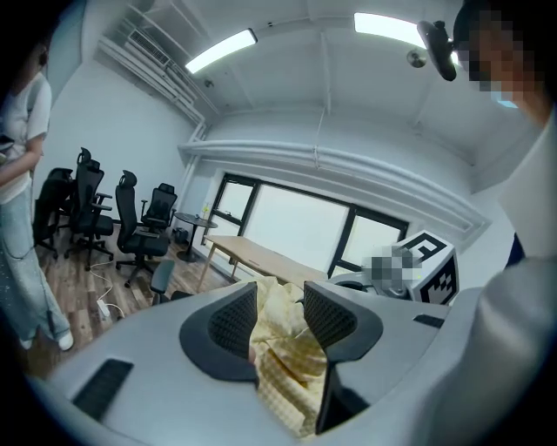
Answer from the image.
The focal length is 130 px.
**depth check: pixel x=293, y=179 vs pixel x=176, y=224, which is farther
Return JSON.**
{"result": "pixel x=176, y=224"}

**Give me the range from the camera to pixel x=368, y=174. Answer in m. Roughly is fine. Return JSON.**
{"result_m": 1.4}

**What's the depth of pixel x=381, y=151 in this frame? Answer in m. Roughly is fine. Return JSON.**
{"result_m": 1.6}

